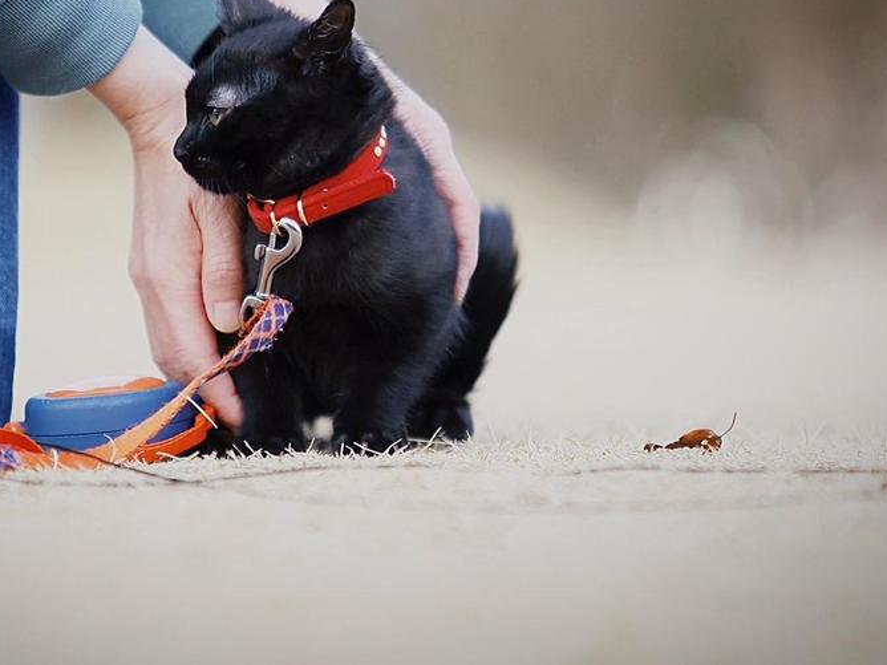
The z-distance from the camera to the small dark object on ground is 777 millimetres.
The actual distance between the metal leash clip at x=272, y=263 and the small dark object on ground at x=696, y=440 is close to 204 millimetres.
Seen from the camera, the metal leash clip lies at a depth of 812 millimetres.
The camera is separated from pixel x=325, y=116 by 822 millimetres.
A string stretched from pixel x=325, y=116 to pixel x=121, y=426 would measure 170 millimetres.
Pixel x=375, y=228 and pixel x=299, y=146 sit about 52 millimetres from each other.
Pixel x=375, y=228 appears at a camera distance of 827 millimetres.
